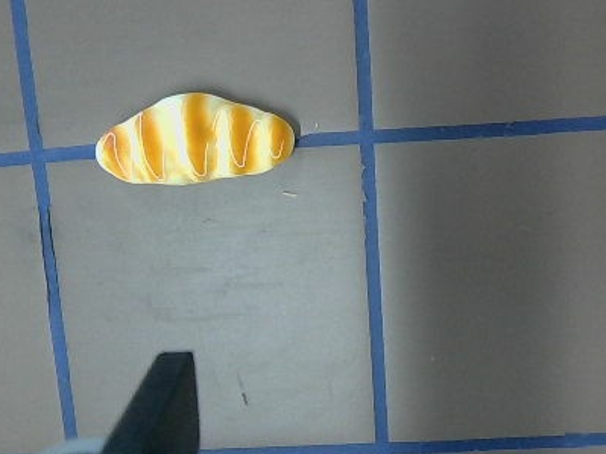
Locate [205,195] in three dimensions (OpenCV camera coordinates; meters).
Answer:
(-0.070, -0.023, 0.521)

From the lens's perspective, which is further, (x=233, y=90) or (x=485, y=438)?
(x=485, y=438)

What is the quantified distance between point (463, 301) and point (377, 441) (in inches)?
5.03

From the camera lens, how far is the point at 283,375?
1.785ft

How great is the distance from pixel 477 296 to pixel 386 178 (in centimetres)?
11.0

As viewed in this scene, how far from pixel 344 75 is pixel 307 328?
0.188 metres

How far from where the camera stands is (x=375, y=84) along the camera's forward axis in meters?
0.491

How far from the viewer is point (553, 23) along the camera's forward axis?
1.536 ft

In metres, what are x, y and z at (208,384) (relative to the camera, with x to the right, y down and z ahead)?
(-0.071, 0.119, 0.552)

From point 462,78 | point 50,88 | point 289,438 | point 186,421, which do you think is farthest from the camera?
point 289,438

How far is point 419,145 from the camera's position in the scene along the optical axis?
0.496 m

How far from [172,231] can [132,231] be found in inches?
1.15

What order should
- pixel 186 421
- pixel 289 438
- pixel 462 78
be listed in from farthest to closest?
pixel 289 438
pixel 462 78
pixel 186 421

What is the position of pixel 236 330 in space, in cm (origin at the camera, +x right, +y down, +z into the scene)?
(-4.9, 7.7, 54.0)

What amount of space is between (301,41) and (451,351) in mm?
250

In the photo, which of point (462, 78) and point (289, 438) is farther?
point (289, 438)

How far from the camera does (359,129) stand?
0.499 meters

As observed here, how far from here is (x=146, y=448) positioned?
0.374 feet

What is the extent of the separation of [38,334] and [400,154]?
0.305 m

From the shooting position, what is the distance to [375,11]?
480 millimetres

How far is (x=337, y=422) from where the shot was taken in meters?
0.547

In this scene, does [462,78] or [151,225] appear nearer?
[462,78]

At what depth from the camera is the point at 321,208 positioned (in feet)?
1.685
